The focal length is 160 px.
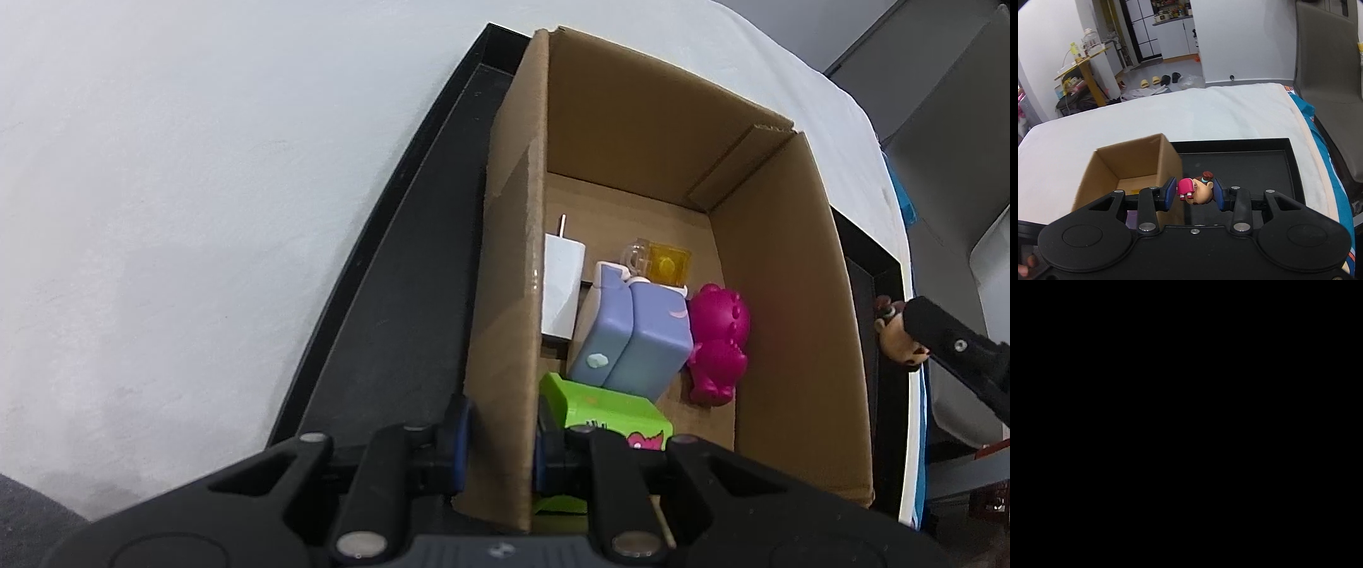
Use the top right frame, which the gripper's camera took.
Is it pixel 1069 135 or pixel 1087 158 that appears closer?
pixel 1087 158

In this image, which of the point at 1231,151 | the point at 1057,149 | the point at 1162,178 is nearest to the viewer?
the point at 1162,178

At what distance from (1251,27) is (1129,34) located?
8.258 feet

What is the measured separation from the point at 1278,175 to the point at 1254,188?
5.7 centimetres

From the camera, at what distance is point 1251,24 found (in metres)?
1.015

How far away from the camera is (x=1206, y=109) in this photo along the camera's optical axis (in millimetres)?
470

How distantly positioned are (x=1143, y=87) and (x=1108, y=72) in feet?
1.592

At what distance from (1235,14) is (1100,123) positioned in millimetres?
1272

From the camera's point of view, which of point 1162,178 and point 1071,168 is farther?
point 1071,168

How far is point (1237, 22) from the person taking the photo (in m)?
1.028

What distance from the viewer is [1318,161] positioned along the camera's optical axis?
0.839 ft

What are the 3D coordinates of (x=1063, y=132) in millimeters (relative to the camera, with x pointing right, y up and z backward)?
(-636, 51, -585)

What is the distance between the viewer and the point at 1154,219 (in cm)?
6.2

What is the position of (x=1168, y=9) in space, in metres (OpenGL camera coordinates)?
(-0.456, 2.275, -2.023)

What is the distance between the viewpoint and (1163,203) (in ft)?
0.306

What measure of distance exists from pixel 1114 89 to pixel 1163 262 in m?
2.028

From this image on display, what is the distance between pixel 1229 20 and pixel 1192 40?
1.289 meters

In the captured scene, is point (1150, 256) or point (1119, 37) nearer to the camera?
point (1150, 256)

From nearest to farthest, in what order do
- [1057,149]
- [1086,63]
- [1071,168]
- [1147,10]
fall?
1. [1071,168]
2. [1057,149]
3. [1086,63]
4. [1147,10]

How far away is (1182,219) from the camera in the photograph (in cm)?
23.3

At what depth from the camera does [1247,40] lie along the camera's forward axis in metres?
1.128

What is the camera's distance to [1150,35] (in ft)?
8.113

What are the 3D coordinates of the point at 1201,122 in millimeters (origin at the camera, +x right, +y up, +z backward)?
(17, 53, -429)
